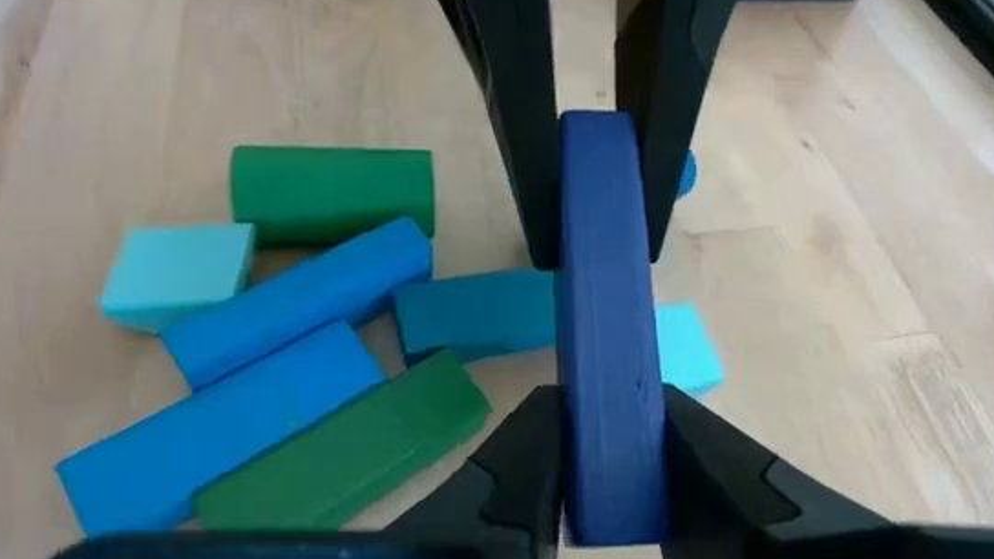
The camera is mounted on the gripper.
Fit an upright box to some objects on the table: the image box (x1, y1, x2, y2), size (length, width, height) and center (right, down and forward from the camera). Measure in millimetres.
1. green wooden block: [230, 146, 435, 245], [58, 24, 27], [-51, -22, 198] mm

